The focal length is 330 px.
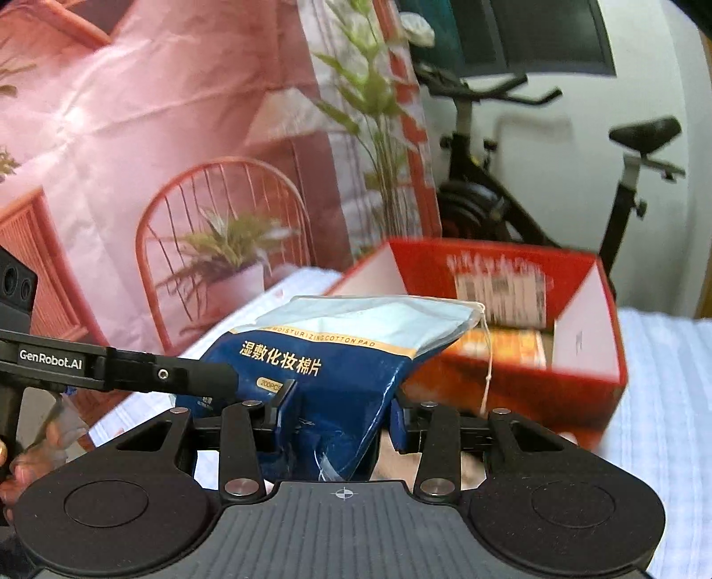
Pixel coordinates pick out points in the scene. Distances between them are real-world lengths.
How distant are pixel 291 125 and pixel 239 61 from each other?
203 millimetres

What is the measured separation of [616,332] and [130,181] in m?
0.746

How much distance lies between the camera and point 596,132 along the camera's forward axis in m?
0.778

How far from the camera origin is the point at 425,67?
909mm

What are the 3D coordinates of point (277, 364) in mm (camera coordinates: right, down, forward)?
(-30, 25, 154)

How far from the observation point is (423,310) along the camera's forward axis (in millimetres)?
157

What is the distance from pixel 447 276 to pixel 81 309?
66.1 cm

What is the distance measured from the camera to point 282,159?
0.691 metres

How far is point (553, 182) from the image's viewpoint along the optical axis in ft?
3.290

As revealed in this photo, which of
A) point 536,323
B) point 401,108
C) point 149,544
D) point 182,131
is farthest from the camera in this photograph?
point 401,108

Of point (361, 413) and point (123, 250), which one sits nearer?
point (361, 413)

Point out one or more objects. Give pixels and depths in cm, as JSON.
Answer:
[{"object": "red box", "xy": [579, 356], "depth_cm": 27.0}]

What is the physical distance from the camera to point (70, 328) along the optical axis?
0.493 metres

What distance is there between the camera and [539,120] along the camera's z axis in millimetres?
930

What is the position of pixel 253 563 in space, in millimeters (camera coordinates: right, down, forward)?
(-13, 38, 38)

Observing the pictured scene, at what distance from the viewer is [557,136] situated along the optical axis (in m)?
0.903

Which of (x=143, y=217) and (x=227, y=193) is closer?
(x=143, y=217)

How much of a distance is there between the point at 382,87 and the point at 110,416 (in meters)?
1.020
